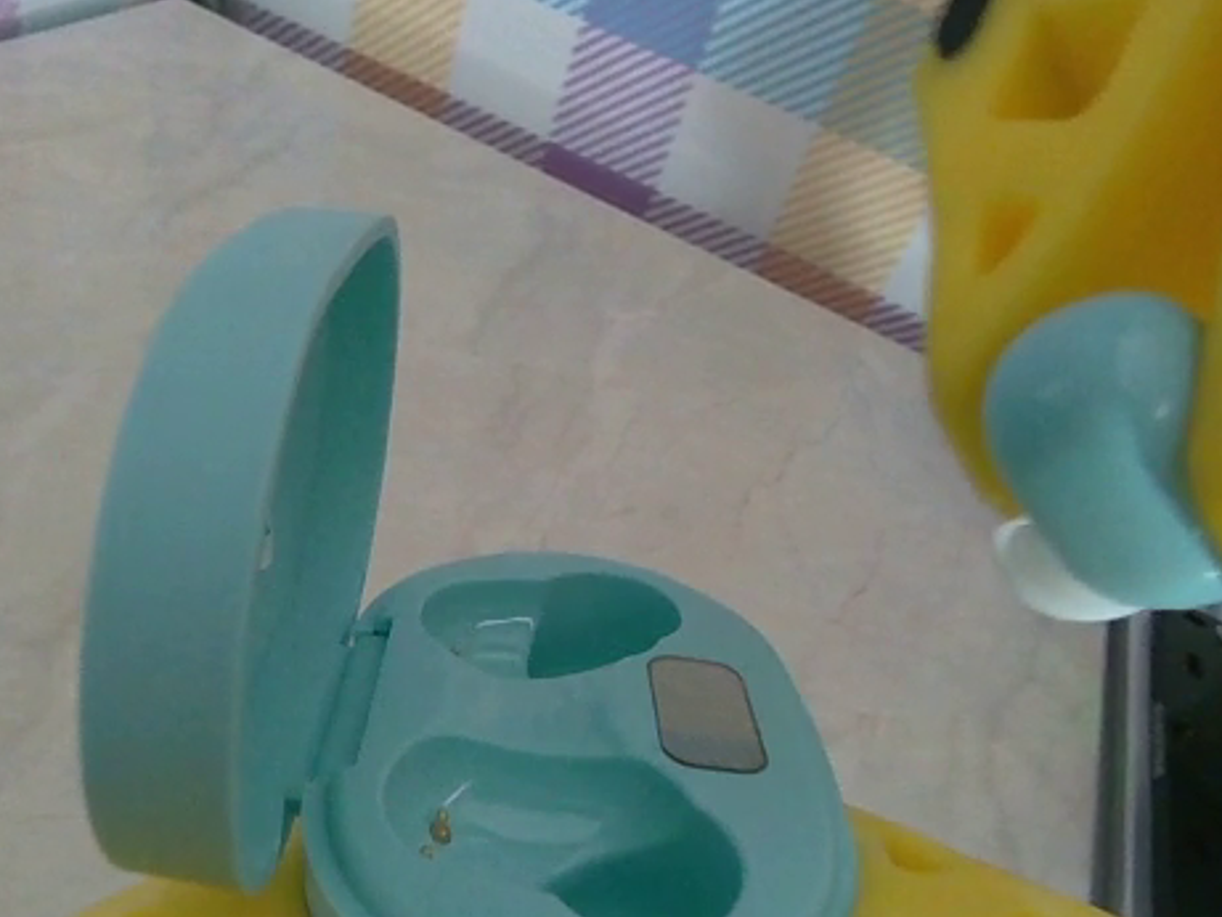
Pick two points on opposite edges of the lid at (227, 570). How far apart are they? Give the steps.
Actual span: about 4.1 cm
Opposite edges: (177, 875), (287, 213)
Apparent span = sqrt((287 - 177)^2 + (875 - 213)^2) = 671 px
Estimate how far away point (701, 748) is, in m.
0.079
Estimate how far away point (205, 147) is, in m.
0.599
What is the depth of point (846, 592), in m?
0.468
